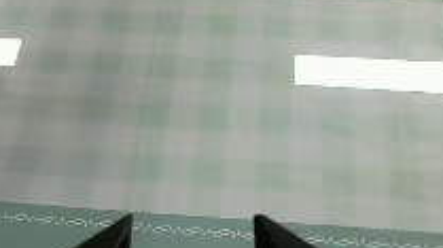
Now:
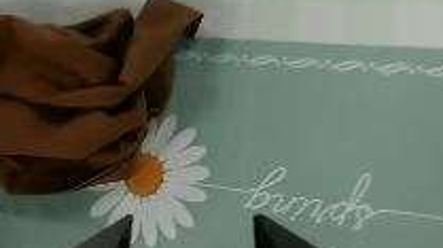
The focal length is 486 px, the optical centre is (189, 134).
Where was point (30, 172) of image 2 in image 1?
out of view
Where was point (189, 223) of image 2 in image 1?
out of view
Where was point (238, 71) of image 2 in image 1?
hidden
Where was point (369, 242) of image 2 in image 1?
out of view
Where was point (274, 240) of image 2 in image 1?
on the gripper
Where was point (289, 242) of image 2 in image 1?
on the gripper
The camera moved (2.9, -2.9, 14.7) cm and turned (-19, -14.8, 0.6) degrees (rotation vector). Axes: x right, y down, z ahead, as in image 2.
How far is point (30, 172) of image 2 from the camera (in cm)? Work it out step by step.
Same point in image 1: out of view, so can't triangulate
Depth: about 42.9 cm
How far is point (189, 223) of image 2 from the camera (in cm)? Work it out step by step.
Same point in image 1: out of view, so can't triangulate
Depth: about 41.4 cm
